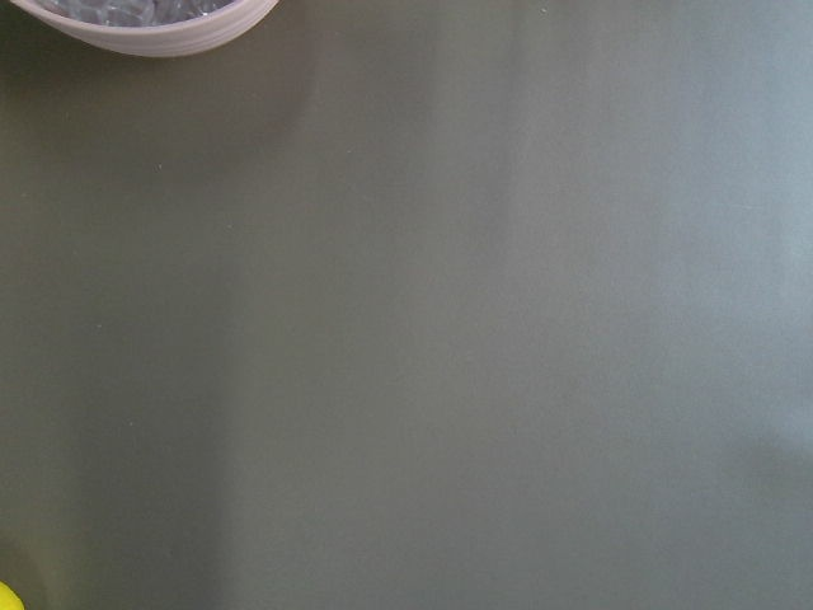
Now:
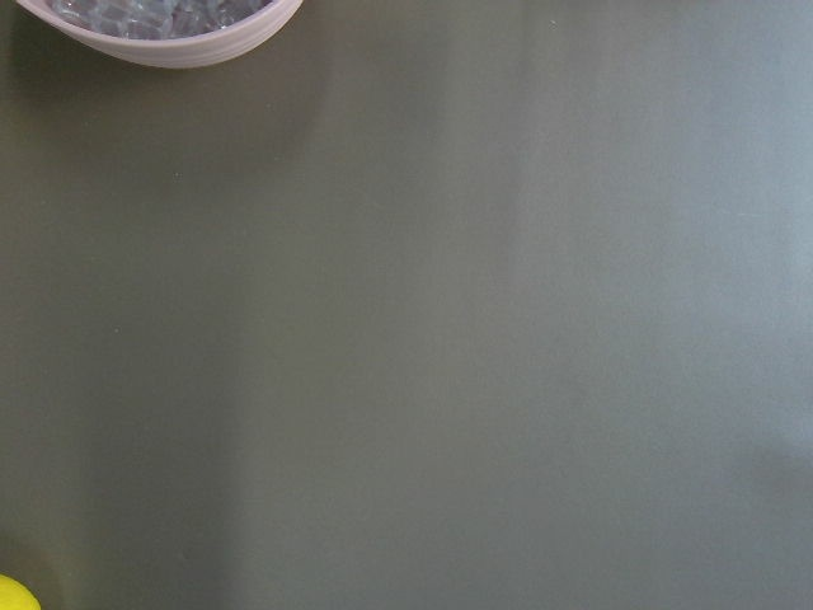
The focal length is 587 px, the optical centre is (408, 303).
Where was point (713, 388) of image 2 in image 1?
[705, 381]
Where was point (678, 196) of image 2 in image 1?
[670, 187]
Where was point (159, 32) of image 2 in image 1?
[140, 20]
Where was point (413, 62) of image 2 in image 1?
[401, 52]
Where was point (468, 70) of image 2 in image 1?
[457, 60]
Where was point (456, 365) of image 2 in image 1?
[446, 359]
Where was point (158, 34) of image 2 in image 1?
[138, 22]
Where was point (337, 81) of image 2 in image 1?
[323, 71]
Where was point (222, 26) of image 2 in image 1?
[204, 12]
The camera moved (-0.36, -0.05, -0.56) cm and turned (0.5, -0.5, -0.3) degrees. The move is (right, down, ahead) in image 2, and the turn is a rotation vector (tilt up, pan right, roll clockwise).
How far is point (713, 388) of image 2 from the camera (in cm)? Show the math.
In image 1: (705, 381)
Lens distortion: small
Without the rotation = (705, 381) rotated by (-0.5, 0.5, 0.3) degrees = (711, 388)
Parallax in x = 711 - 713 = -2 px, too small to triangulate
Estimated depth: about 42.0 cm
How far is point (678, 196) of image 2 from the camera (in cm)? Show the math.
In image 1: (670, 187)
Lens distortion: small
Without the rotation = (670, 187) rotated by (-0.5, 0.5, 0.3) degrees = (676, 193)
Parallax in y = 193 - 196 = -3 px, too small to triangulate
Estimated depth: about 42.6 cm
